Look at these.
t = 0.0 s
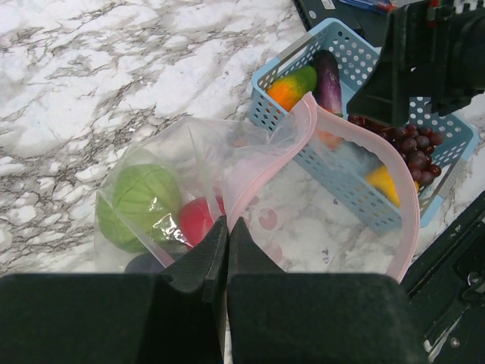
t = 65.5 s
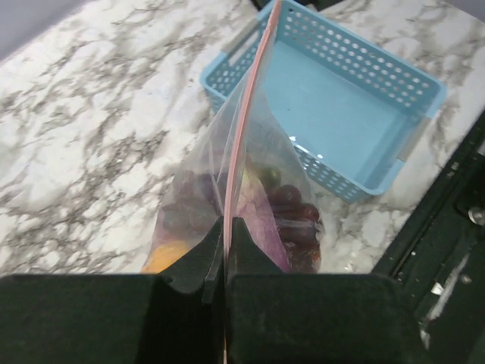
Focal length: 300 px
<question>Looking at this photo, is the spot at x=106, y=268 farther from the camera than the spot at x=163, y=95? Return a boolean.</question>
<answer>False</answer>
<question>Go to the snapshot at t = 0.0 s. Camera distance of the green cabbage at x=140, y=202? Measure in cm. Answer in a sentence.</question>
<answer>The green cabbage at x=140, y=202 has a depth from the camera of 30.3 cm.</answer>
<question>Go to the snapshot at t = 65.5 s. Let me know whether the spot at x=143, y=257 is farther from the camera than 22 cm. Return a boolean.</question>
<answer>True</answer>
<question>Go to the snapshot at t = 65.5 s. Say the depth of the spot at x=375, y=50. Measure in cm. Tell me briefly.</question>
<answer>The spot at x=375, y=50 sits 43.9 cm from the camera.</answer>
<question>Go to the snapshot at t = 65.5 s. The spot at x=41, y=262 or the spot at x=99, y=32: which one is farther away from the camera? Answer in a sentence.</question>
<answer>Out of the spot at x=41, y=262 and the spot at x=99, y=32, the one further from the camera is the spot at x=99, y=32.</answer>
